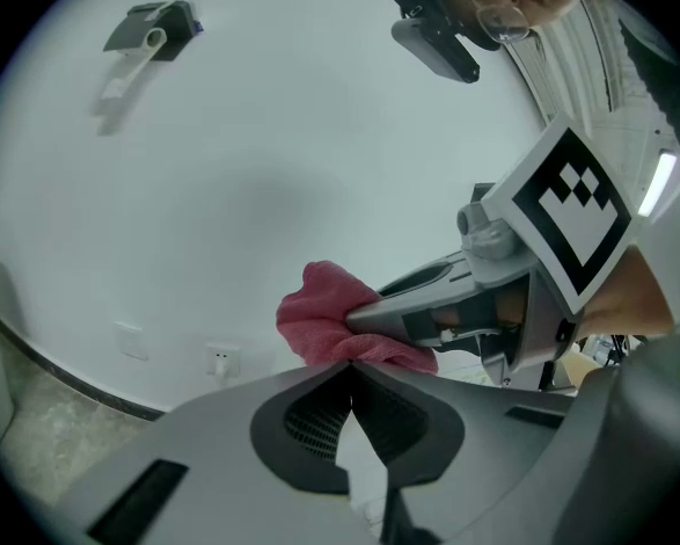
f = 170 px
### Guess how far the spot at pixel x=245, y=124 is from the lens.
a. 62 cm
b. 26 cm
c. 40 cm
d. 97 cm
b. 26 cm

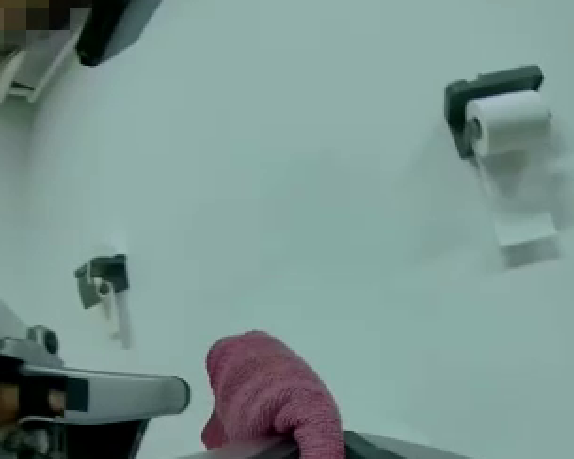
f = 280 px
### Guess how far the wall at x=283, y=53 is from the lens.
a. 216 cm
b. 123 cm
c. 69 cm
c. 69 cm

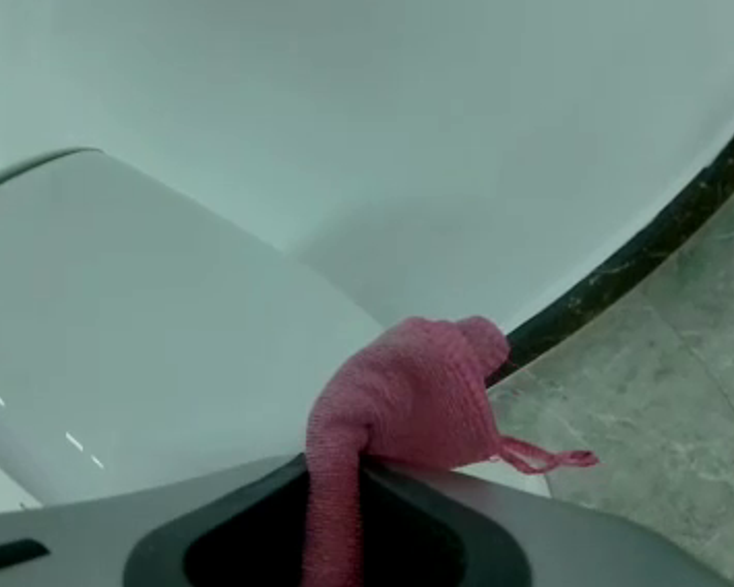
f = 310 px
### Guess how far the pink cloth at x=393, y=410 is from the lens.
a. 24 cm
b. 7 cm
c. 11 cm
d. 16 cm
c. 11 cm

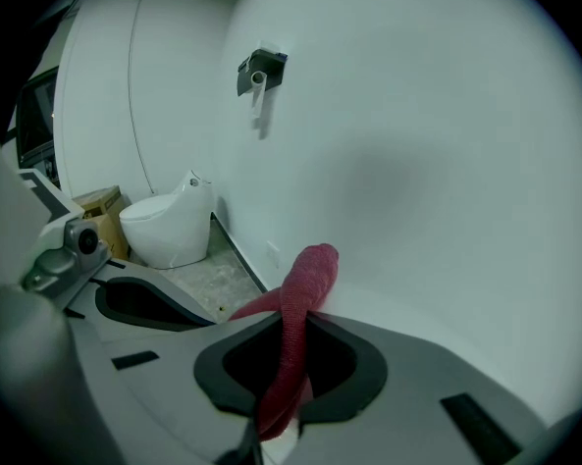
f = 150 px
### Guess how far the white wall at x=400, y=131 is from the lens.
a. 20 cm
b. 39 cm
c. 10 cm
a. 20 cm

